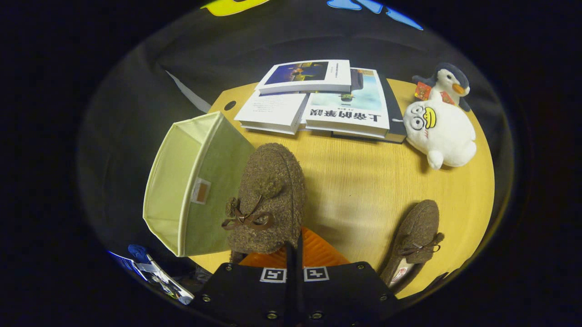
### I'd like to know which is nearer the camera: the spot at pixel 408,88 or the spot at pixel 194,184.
the spot at pixel 194,184

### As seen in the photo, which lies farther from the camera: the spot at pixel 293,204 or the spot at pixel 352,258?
the spot at pixel 352,258

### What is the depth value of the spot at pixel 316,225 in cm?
approximately 26 cm

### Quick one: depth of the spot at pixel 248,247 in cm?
approximately 9 cm

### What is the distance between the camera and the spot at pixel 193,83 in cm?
approximately 54 cm

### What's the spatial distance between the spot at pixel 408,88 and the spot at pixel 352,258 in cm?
approximately 60 cm

